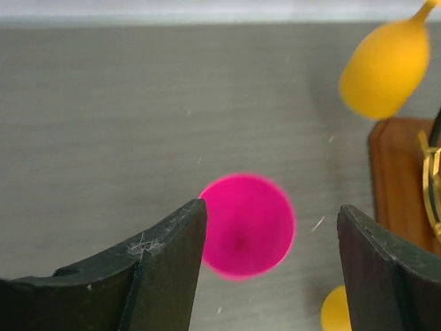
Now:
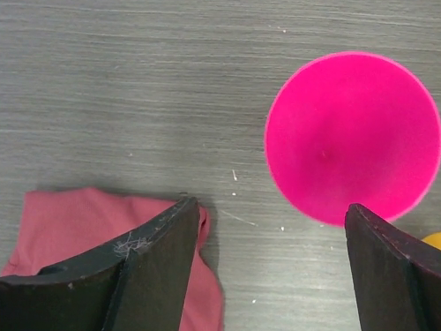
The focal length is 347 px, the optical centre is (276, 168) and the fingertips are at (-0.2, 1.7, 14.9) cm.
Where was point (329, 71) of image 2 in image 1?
[234, 185]
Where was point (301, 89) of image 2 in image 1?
[215, 197]
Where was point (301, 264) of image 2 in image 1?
out of view
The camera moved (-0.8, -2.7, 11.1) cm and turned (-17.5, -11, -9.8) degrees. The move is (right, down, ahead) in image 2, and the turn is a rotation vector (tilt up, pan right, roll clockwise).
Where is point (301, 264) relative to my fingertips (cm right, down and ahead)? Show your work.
Match in image 1: out of view, so can't triangulate
Estimated depth ≈ 32.1 cm
Right of the camera = (x - centre x) * depth / focal length = (301 - 276) * 32.1 / 347 = 2.3 cm
Down from the camera = (y - centre y) * depth / focal length = (264 - 168) * 32.1 / 347 = 8.9 cm
From the fingertips = (right, down, depth) - fingertips = (2.3, 8.9, 32.1) - (-0.2, 1.7, 14.9) = (2.5, 7.2, 17.2) cm
Between the fingers? no
